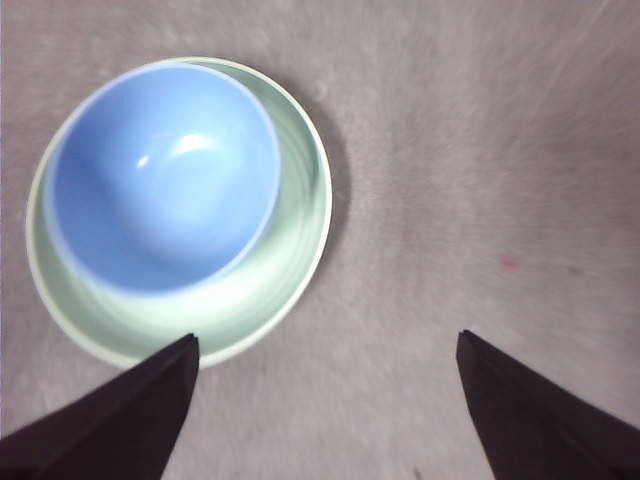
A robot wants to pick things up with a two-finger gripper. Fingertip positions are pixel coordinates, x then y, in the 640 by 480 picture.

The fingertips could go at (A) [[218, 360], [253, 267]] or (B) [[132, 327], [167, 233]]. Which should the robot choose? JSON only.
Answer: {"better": "B", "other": "finger_hits_object"}

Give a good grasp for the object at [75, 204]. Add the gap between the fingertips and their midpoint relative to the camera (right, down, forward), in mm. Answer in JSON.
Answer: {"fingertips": [[111, 320], [149, 231]], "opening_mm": 58, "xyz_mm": [-120, 22, 276]}

